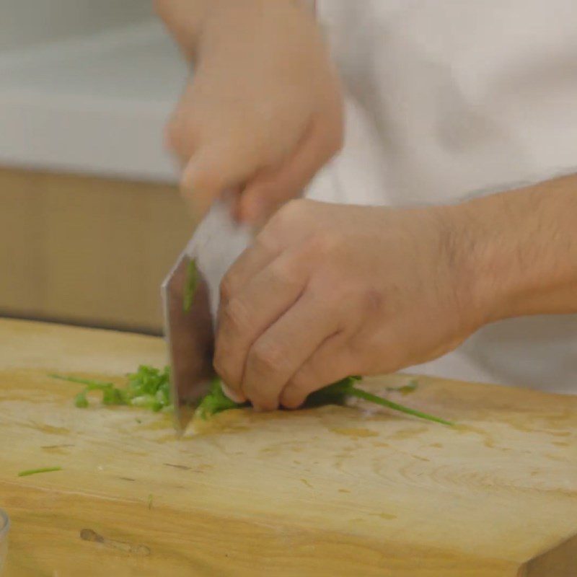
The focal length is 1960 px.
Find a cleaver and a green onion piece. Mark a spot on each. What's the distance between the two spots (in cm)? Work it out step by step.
Cleaver: at (197, 306), depth ≈ 86.2 cm
Green onion piece: at (396, 406), depth ≈ 86.5 cm
Difference in the image plane ≈ 9.8 cm
Depth difference = 86.5 - 86.2 = 0.3 cm
Total distance = √(difference in the image plane² + depth difference²) = √(9.8² + 0.3²) = 9.8 cm
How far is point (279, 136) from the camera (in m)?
0.893
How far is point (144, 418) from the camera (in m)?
0.853
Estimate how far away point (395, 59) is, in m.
1.003
